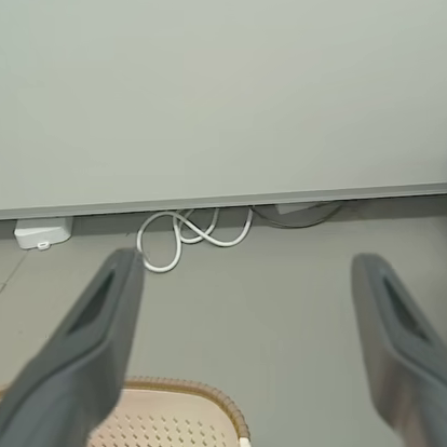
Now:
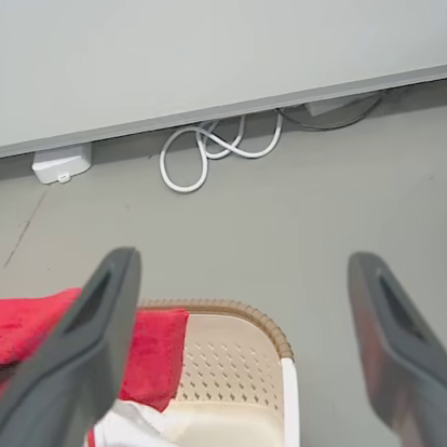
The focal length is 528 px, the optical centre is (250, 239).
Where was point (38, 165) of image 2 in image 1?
[20, 231]
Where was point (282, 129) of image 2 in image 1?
[252, 223]
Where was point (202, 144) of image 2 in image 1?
[177, 228]
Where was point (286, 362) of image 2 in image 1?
[244, 441]
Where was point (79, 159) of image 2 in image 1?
[60, 229]
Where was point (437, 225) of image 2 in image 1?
hidden
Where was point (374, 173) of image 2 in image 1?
[330, 272]
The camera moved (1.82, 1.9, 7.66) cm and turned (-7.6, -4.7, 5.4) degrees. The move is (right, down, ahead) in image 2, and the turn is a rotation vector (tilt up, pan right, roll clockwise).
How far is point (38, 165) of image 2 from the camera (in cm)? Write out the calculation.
Match in image 1: (20, 231)
Lens distortion: small
With the camera's turn undone = (20, 231) rotated by (7.6, 4.7, -5.4) degrees = (65, 181)
Parallax in x = 65 - 38 = 27 px
Pixels from centre = 65 - 250 = -185 px
Depth = (focal length * move right - pixels from centre * move ahead) / parallax = (528 * 1.82 - (-185) * 7.66) / 27 = (960.96 - (-1417.1)) / 27 = 2378.06 / 27 = 88.1 cm
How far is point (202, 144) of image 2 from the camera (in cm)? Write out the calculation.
Match in image 1: (177, 228)
Lens distortion: small
With the camera's turn undone = (177, 228) rotated by (7.6, 4.7, -5.4) degrees = (216, 163)
Parallax in y = 163 - 144 = 19 px
Pixels from centre = 163 - 239 = -76 px
Depth = (focal length * move down - pixels from centre * move ahead) / parallax = (528 * 1.9 - (-76) * 7.66) / 19 = (1003.2 - (-582.16)) / 19 = 1585.36 / 19 = 83.4 cm
